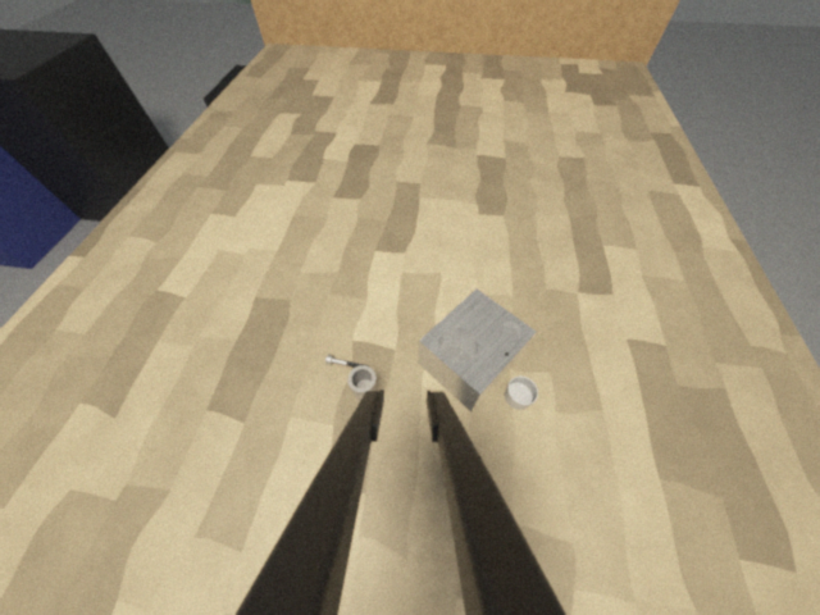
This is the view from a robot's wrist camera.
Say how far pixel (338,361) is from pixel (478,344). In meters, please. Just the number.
0.181
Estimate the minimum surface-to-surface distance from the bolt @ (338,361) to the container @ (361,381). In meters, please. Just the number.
0.007
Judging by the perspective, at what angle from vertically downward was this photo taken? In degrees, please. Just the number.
33
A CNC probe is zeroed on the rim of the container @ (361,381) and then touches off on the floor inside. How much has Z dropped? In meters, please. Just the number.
0.034
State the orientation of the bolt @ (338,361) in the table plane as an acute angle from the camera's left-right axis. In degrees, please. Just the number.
13
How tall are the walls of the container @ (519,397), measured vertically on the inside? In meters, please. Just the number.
0.018
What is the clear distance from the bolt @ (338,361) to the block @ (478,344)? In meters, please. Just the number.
0.064
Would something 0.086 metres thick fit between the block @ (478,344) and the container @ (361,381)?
no
